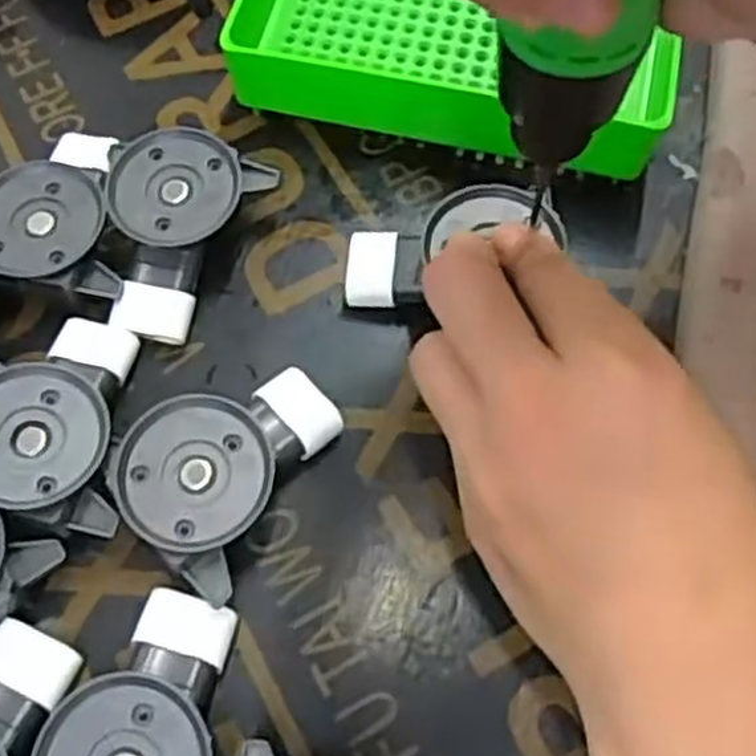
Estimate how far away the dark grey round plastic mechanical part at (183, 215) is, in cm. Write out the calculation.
Edge pixels: (222, 141), (112, 323)
Actual size ≈ 6.9 cm
Size in pixels = √((222 - 112)² + (323 - 141)²) = 213 px
Focal length ≈ 960 px
Distance from the camera = focal length × actual size / size in pixels = 960 × 6.9 / 213 = 31.1 cm
